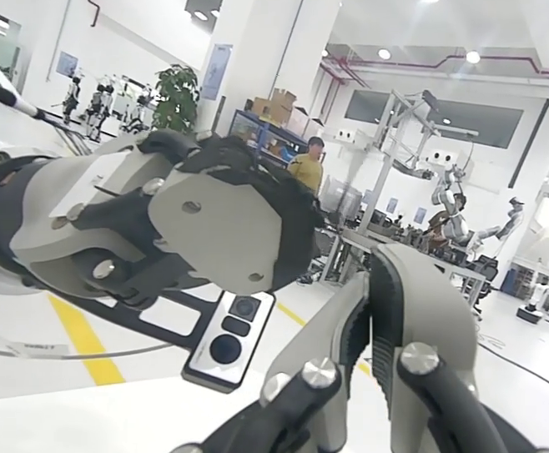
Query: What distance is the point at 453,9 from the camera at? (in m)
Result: 5.547 meters
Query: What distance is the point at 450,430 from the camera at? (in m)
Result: 0.062 meters
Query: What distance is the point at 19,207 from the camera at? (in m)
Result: 0.192 meters
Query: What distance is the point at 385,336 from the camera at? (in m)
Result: 0.096 meters
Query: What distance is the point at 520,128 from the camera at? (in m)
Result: 5.817 meters
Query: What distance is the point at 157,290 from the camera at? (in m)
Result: 0.161 meters
